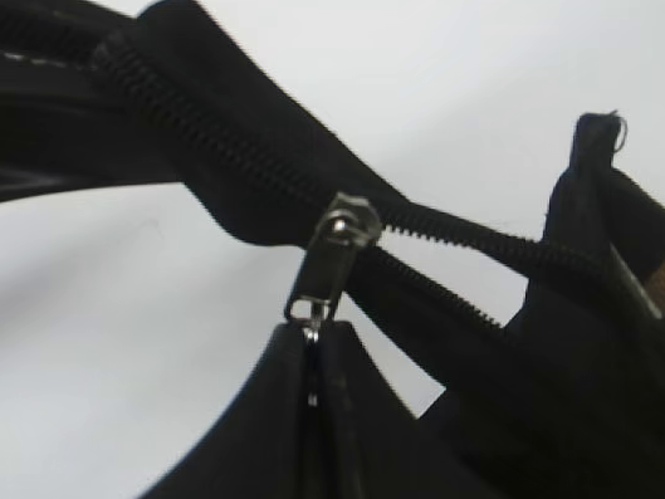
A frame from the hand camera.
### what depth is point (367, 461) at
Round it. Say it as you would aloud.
Seven centimetres.

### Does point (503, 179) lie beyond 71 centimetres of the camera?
No.

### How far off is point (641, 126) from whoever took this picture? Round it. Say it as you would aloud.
Thirty-five centimetres.

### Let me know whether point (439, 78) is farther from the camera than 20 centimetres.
Yes.

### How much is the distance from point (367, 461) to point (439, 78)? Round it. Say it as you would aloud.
Thirty-six centimetres.

